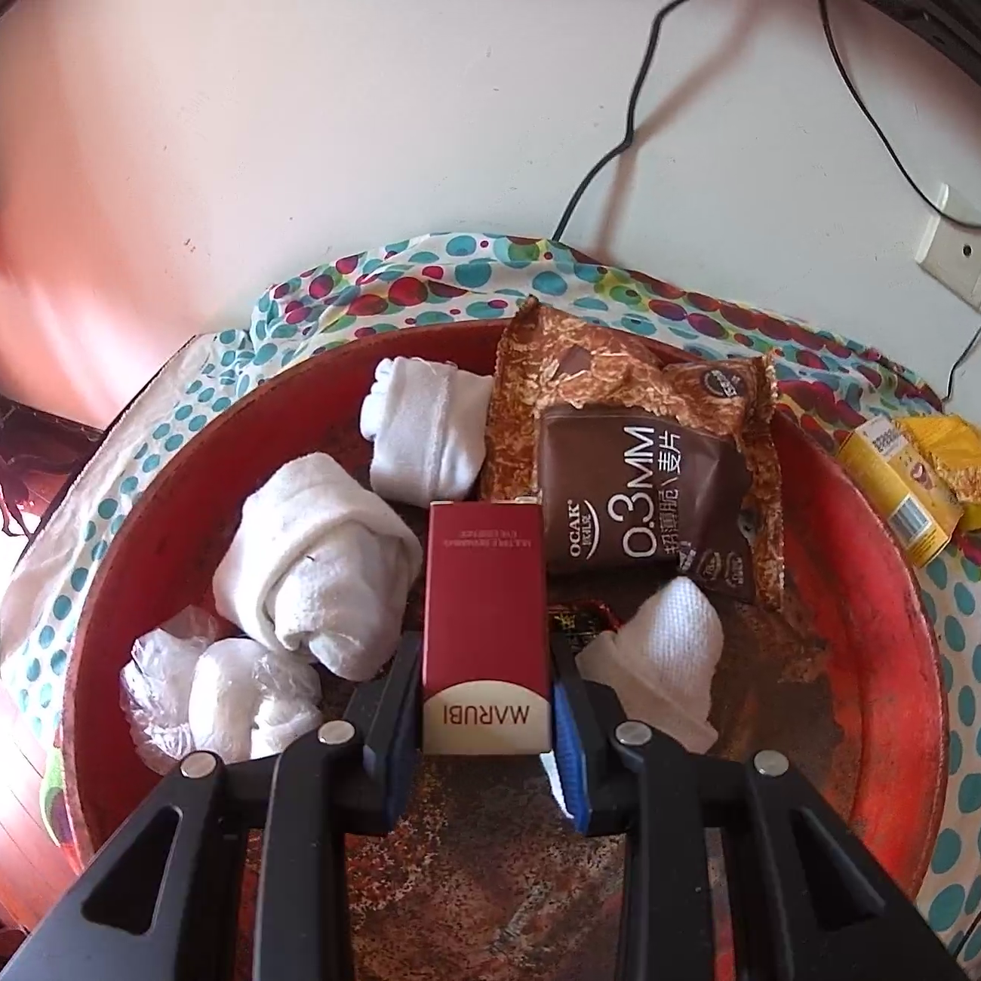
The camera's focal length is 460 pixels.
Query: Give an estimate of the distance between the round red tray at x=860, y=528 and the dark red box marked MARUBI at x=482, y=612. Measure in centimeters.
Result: 18.0 cm
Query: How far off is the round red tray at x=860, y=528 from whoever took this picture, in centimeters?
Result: 15.8 cm
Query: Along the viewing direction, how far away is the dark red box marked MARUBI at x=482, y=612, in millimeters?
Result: 102 mm
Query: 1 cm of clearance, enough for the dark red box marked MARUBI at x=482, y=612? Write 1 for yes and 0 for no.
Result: 0
